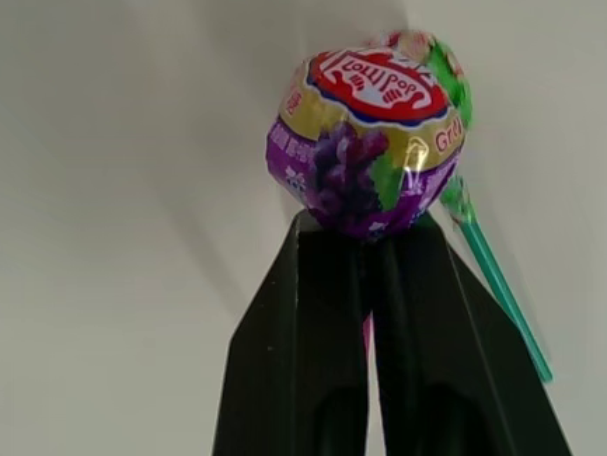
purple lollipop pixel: (369,143)
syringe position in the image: Can't see any syringe
